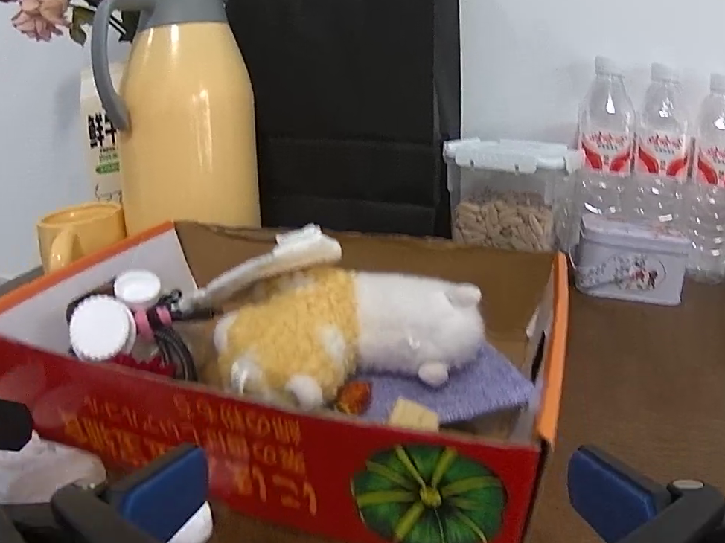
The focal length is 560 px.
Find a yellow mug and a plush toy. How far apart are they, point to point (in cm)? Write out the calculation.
Yellow mug: at (73, 233), depth: about 45.3 cm
Plush toy: at (316, 326), depth: about 24.1 cm
Gap across the image: about 27.7 cm
Depth gap = 45.3 - 24.1 = 21.2 cm
Straight-line distance = sqrt(gap across the image^2 + depth gap^2) = sqrt(27.7^2 + 21.2^2) = 34.9 cm
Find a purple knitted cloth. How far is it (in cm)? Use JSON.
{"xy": [486, 387], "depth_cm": 27.9}
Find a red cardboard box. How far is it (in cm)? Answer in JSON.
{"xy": [292, 468], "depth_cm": 21.1}
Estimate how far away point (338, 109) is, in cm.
53.5
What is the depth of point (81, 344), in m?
0.276
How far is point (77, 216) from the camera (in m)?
0.521
